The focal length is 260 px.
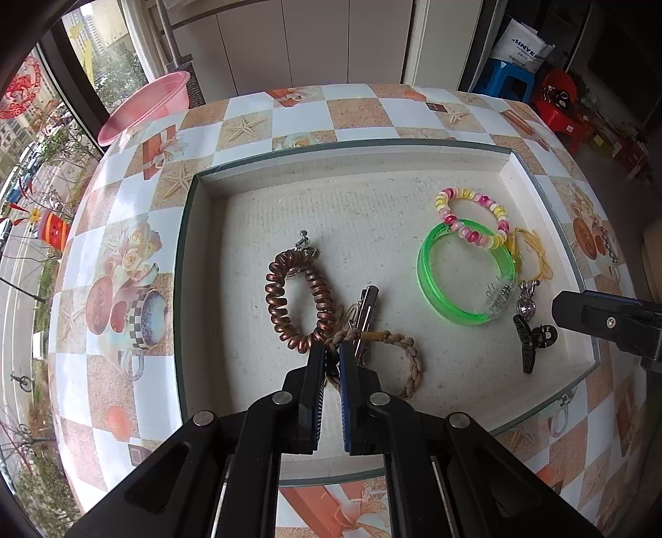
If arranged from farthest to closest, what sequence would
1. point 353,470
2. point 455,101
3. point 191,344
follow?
1. point 455,101
2. point 191,344
3. point 353,470

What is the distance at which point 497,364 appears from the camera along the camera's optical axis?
0.474 ft

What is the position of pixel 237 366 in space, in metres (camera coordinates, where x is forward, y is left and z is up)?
(0.149, 0.061, -0.053)

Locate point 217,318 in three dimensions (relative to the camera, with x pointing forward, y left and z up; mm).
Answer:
(160, 79, -24)

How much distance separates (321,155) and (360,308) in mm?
117

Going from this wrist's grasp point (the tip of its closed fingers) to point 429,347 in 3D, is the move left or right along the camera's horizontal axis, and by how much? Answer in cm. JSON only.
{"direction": "right", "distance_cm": 6.1}

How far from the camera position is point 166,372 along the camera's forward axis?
147 mm

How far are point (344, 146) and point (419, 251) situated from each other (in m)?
0.096

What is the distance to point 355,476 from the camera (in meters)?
0.101

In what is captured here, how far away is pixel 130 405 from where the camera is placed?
132 millimetres

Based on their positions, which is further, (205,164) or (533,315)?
(205,164)

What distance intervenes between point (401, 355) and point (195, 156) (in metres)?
0.270

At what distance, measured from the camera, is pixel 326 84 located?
3.401ft

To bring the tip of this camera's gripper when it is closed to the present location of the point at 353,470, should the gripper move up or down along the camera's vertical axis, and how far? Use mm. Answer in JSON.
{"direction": "down", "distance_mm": 62}

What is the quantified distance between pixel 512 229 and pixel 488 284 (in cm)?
6.8

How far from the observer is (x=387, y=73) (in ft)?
3.224

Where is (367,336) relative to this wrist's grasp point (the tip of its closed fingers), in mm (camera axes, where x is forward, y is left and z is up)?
(12, -20, 4)

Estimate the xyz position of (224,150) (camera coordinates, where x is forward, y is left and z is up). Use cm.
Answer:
(22.0, 11.3, 13.7)

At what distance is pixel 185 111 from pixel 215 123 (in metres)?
0.086

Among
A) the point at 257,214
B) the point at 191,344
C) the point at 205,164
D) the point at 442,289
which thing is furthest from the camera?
the point at 205,164

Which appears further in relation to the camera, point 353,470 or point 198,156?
point 198,156

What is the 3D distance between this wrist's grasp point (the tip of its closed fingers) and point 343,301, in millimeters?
39

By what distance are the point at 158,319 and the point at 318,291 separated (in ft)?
0.415

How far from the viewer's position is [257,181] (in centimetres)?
18.8

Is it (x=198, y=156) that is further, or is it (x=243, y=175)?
(x=198, y=156)

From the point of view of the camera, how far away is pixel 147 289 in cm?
16.6

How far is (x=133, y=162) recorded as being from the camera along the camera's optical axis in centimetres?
21.5
